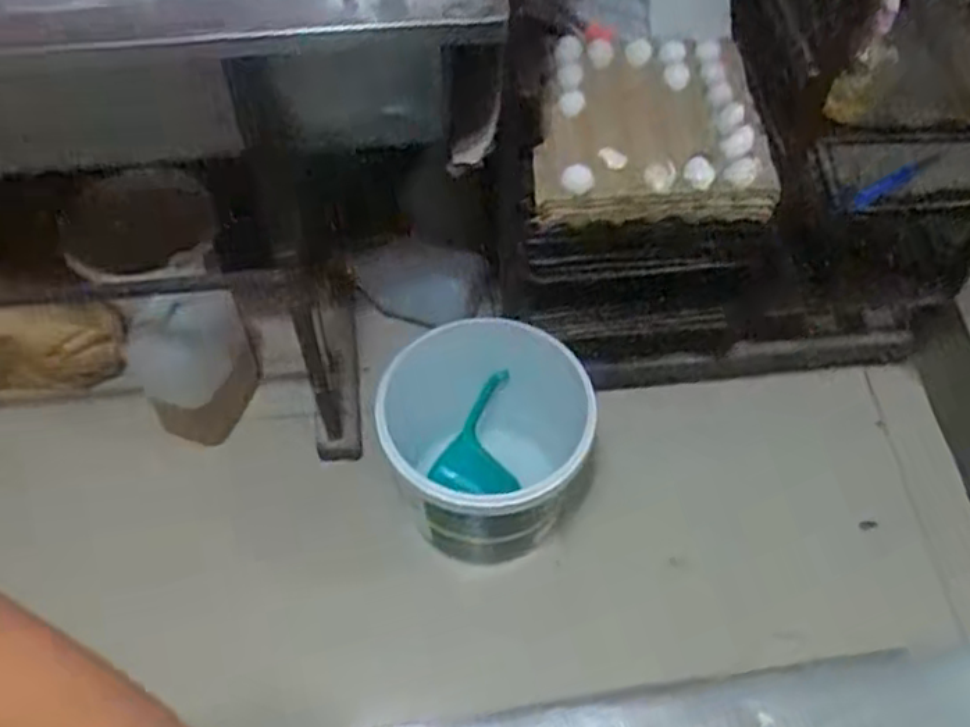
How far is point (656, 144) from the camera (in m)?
1.144
